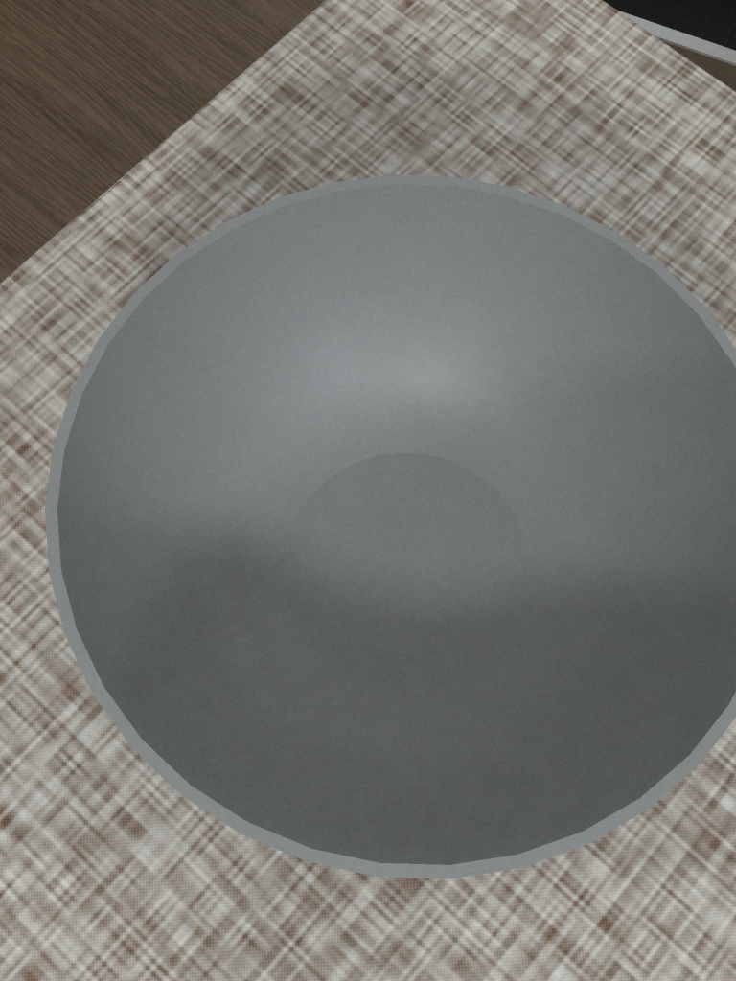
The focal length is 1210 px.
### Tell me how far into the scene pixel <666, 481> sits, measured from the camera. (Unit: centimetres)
34.7 centimetres

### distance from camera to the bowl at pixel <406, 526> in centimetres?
37.2 centimetres

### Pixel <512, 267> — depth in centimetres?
35.3 centimetres

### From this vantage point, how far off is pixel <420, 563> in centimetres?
36.8 centimetres

